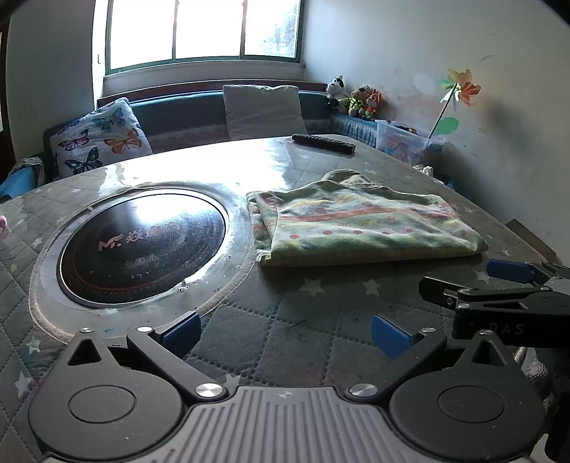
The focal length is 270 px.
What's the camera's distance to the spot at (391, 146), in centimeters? 151.5cm.
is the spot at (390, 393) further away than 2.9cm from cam Yes.
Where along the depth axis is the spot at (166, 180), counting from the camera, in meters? 0.425m.
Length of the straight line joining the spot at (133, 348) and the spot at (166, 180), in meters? 0.412m.
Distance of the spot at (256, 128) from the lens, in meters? 1.754m.
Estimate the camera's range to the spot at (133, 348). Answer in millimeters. 79mm.
